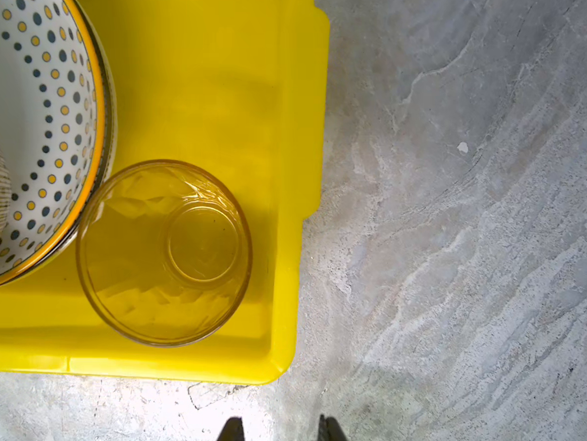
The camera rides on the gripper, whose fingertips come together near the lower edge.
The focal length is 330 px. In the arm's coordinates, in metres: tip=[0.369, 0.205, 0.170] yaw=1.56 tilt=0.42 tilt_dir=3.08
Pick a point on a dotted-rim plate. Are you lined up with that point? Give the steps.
Dotted-rim plate: at (23, 40)
Spot straight below the gripper: (272, 351)
Error right in the picture ≈ -0.154 m
Error up in the picture ≈ 0.163 m
Picture right, in the arm's axes = (cos(yaw), sin(yaw)) = (cos(1.56), sin(1.56)) = (0.011, 1.000)
Picture up, in the arm's axes = (-sin(yaw), cos(yaw)) = (-1.000, 0.011)
Move = error right * picture right + error up * picture up = -0.154 * (0.011, 1.000) + 0.163 * (-1.000, 0.011) = (-0.165, -0.152) m
Goal = tip + move = (0.369, 0.205) + (-0.165, -0.152) = (0.204, 0.053) m
Distance to move = sqrt((-0.165)^2 + (-0.152)^2) = 0.224 m
Lined up (within 0.02 m)? 0.224 >= 0.02, so no
